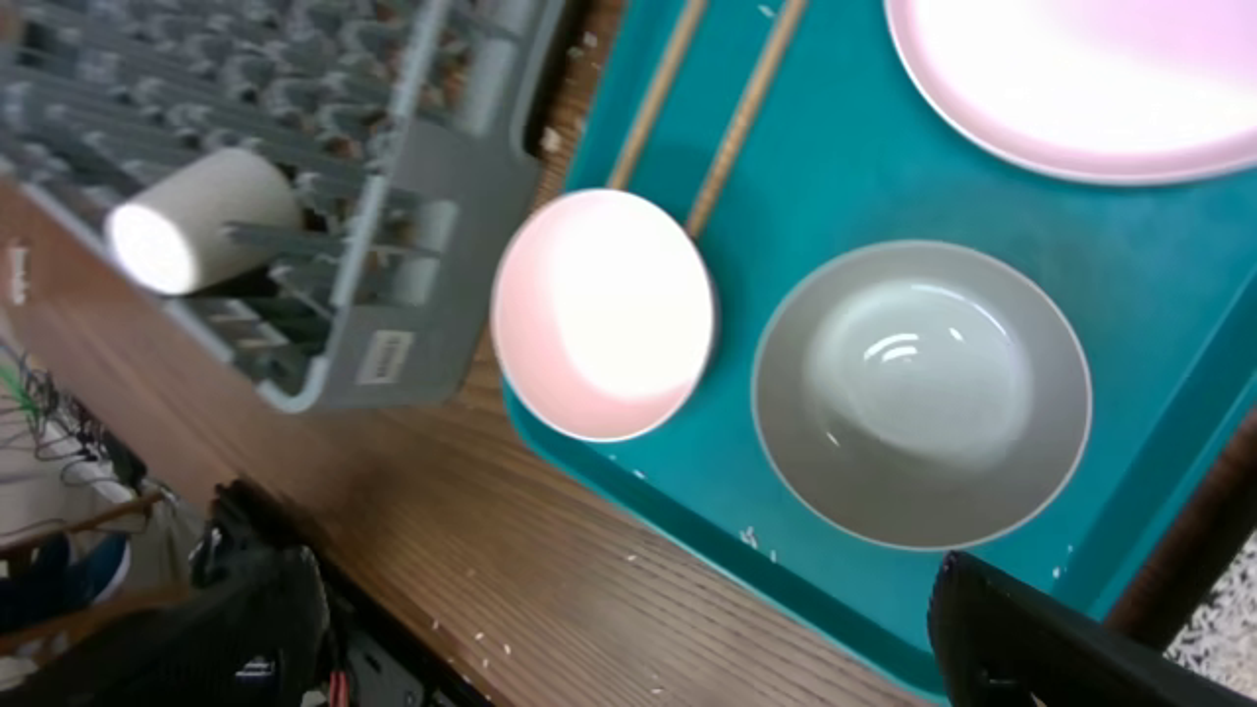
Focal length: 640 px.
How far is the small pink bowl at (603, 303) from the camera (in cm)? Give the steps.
Physical size ≈ 12.0 cm
Edge pixels: (602, 189), (602, 440)
Apparent size = 440 − 189 = 251 px
Distance from the camera = focal length × physical size ÷ apparent size = 640 × 12.0 ÷ 251 = 30.6 cm
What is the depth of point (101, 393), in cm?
61.8
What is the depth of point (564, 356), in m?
0.343
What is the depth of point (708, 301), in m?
0.282
